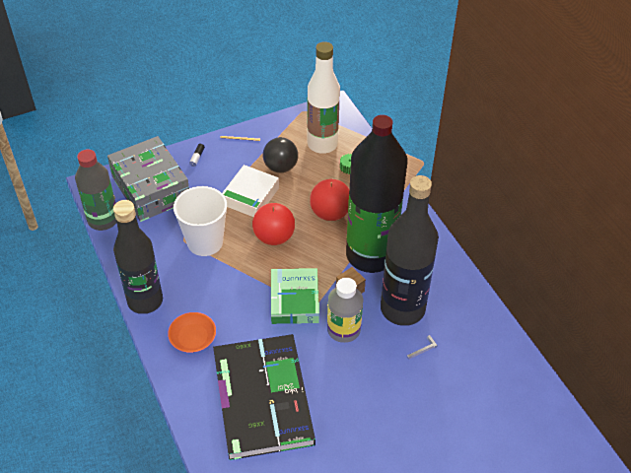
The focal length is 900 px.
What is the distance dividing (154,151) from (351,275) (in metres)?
0.445

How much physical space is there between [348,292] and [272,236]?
8.80 inches

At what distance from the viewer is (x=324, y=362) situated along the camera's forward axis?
142.9 centimetres

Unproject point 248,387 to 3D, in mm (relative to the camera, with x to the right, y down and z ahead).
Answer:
(-102, 232, 1376)

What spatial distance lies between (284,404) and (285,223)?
1.085ft

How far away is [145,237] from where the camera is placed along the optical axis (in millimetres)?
1383

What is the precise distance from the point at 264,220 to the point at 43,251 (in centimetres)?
136.5

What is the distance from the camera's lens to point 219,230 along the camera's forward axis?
152.1 cm

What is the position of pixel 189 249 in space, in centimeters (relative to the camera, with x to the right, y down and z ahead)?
(-22.0, 2.3, 157.2)

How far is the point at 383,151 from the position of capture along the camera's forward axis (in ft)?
4.427

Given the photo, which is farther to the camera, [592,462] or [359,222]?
[359,222]

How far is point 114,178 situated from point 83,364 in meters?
0.933

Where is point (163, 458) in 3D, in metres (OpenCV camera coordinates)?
(-0.384, 0.560, 2.263)

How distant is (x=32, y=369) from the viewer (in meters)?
2.428

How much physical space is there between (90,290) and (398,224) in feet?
4.910

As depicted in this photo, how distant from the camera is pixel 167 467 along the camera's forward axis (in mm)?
2248

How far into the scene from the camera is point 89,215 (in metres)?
1.575

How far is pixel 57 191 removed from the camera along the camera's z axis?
284.6 centimetres

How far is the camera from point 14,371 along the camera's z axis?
2.421m
